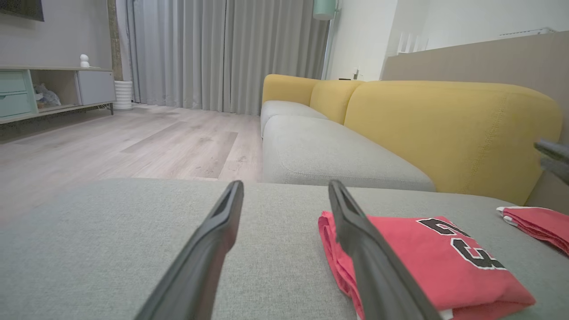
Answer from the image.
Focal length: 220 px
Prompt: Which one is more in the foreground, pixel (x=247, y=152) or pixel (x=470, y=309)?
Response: Pixel (x=470, y=309)

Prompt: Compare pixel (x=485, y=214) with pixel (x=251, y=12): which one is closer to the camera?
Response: Pixel (x=485, y=214)

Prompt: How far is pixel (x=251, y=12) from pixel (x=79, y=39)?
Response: 7.1 ft

